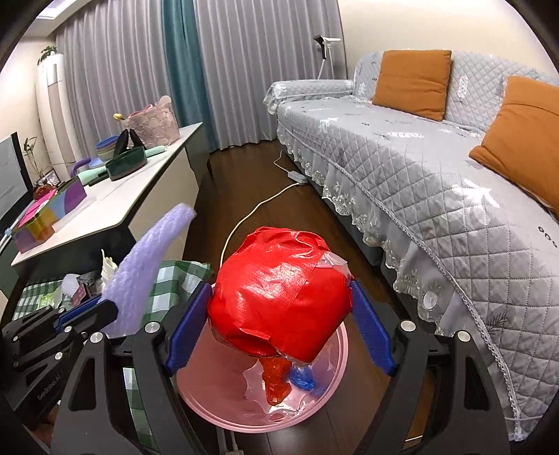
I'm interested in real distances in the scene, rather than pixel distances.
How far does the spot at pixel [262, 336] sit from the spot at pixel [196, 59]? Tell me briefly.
2210 mm or so.
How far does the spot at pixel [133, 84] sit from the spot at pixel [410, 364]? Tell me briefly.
2436 mm or so.
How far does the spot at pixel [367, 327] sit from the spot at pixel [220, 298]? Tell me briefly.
72 mm or so.
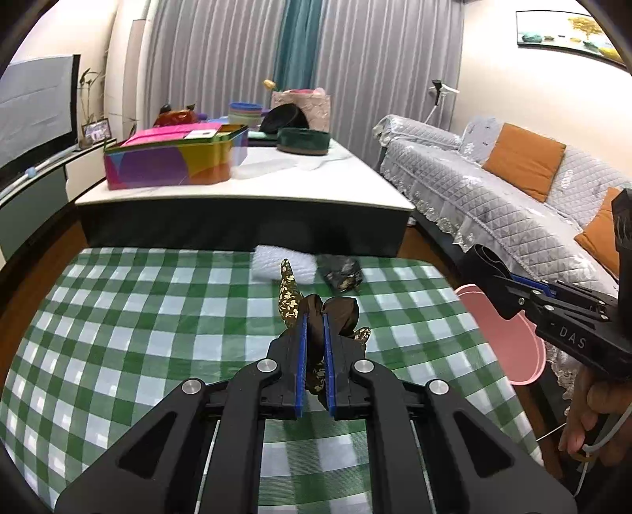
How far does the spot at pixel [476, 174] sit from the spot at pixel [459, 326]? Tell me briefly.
939 mm or so.
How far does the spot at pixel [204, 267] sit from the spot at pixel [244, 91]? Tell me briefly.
1968 mm or so.
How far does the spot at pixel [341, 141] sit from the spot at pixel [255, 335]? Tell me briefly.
2138 mm or so.
